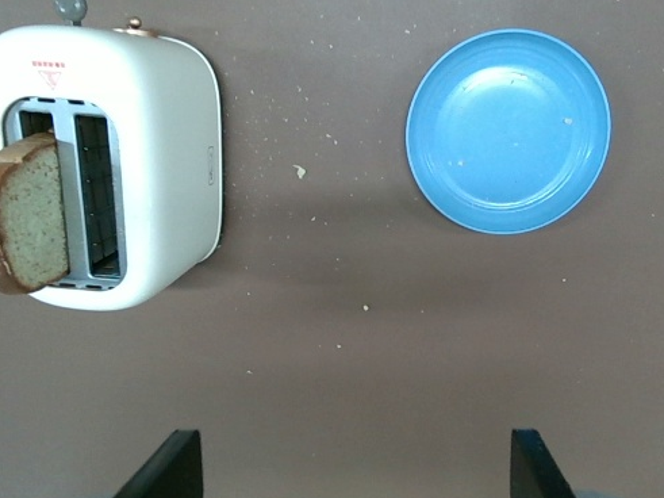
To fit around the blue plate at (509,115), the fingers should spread 196 mm.
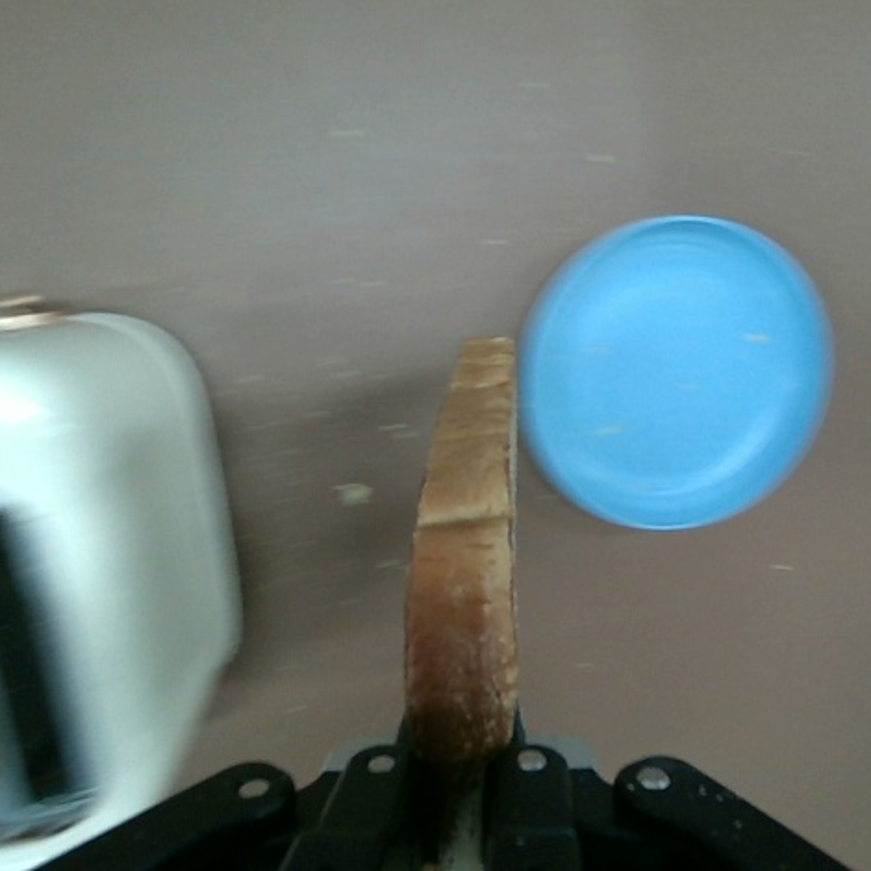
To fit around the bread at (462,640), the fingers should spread 16 mm.
